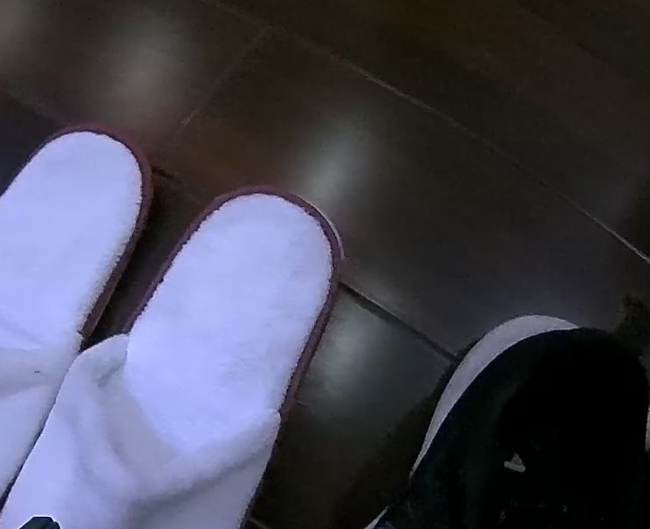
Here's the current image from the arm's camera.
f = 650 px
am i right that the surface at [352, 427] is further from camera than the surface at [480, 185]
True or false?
false

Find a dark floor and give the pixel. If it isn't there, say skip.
[313, 17]

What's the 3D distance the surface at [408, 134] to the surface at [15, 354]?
roughly 0.234 m

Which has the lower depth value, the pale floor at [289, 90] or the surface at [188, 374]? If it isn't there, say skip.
skip

